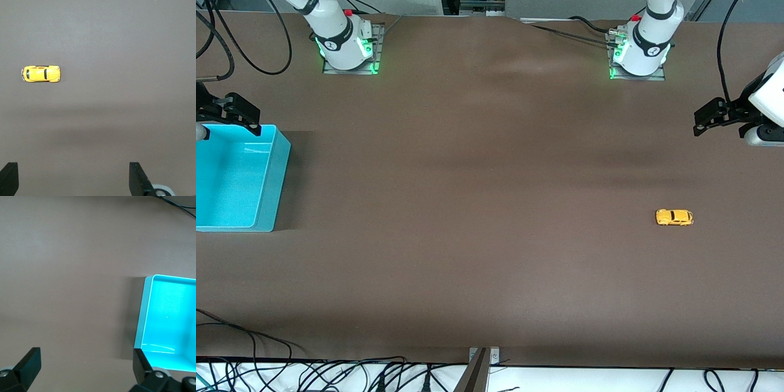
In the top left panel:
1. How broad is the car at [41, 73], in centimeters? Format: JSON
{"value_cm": 4.3}
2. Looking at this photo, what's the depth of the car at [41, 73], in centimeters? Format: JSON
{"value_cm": 53.0}
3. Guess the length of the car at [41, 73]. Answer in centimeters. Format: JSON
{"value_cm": 10.9}
